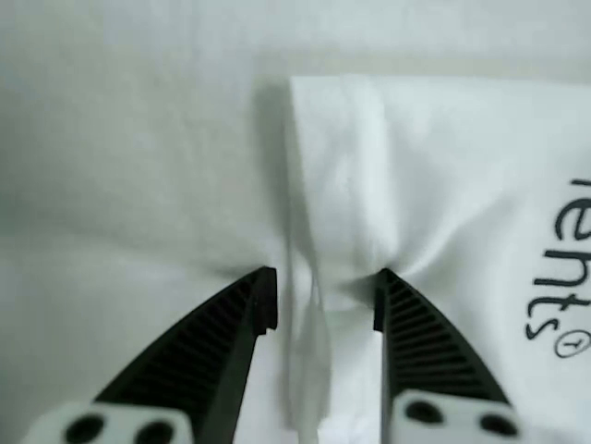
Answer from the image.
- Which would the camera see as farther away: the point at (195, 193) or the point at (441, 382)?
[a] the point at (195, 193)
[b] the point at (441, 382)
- a
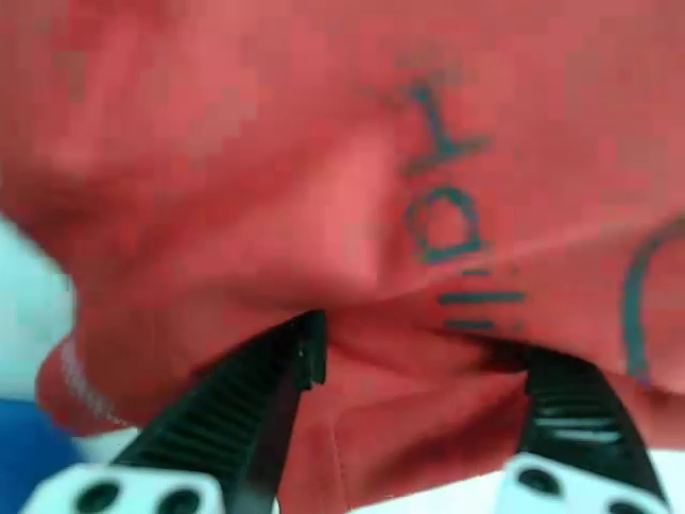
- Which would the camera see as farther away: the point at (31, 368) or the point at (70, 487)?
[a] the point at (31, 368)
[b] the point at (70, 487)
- a
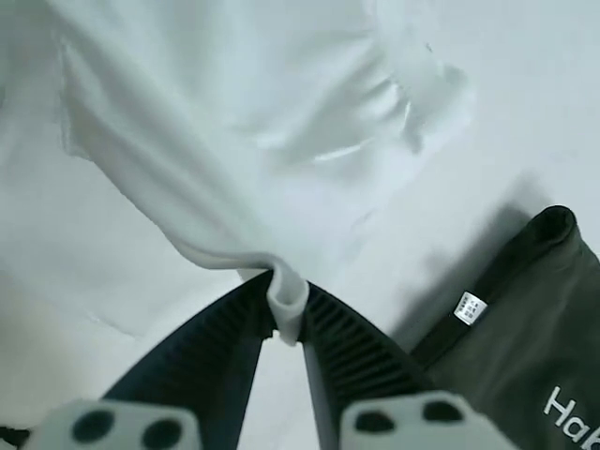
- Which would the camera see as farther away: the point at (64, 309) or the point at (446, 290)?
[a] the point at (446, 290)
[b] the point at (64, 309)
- a
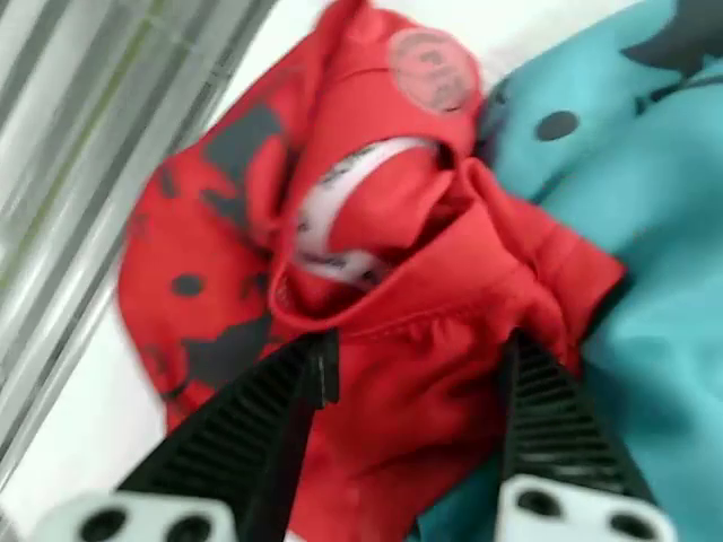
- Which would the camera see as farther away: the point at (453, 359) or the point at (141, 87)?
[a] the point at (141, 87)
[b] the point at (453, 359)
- a
